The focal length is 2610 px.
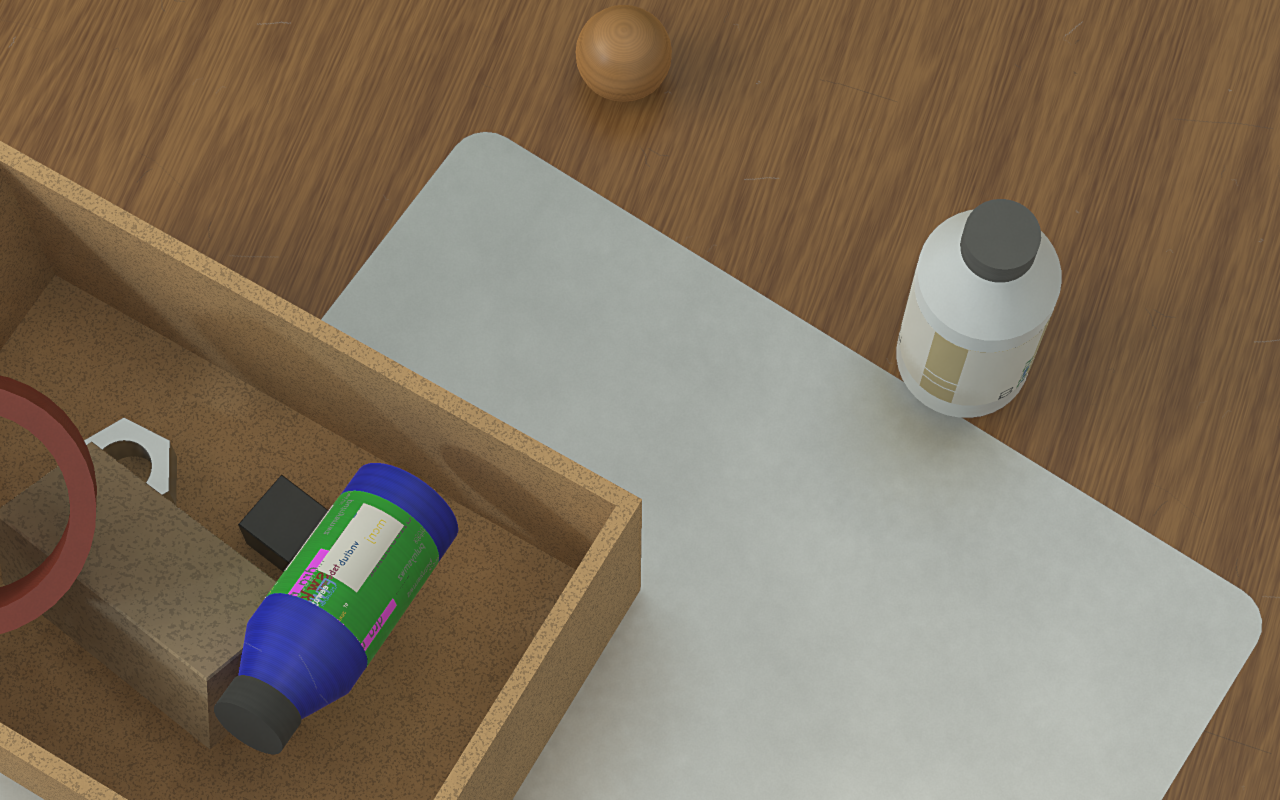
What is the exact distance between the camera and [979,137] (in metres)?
1.172

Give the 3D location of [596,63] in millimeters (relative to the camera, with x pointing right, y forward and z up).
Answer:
(-19, 1145, 148)

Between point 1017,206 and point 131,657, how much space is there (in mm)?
388

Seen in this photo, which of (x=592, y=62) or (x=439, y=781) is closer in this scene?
(x=439, y=781)

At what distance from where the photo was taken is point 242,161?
45.89 inches

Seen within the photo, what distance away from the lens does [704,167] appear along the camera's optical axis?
45.89 inches

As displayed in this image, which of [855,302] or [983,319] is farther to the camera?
[855,302]

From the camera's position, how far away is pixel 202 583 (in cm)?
101.6

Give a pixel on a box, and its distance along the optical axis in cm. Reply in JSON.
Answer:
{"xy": [143, 590], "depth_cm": 101.1}

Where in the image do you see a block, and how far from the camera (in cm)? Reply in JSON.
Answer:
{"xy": [281, 522], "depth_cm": 107.4}

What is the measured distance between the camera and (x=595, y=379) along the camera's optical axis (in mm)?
1129

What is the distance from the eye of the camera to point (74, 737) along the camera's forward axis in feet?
3.510

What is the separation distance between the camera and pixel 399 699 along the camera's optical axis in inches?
42.37

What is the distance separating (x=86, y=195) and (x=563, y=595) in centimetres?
25.0

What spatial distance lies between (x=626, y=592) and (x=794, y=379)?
13.1 centimetres

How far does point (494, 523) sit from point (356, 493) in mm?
111

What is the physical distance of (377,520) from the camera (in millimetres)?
993

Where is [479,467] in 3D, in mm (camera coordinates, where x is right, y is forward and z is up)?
(-64, 1040, -27)
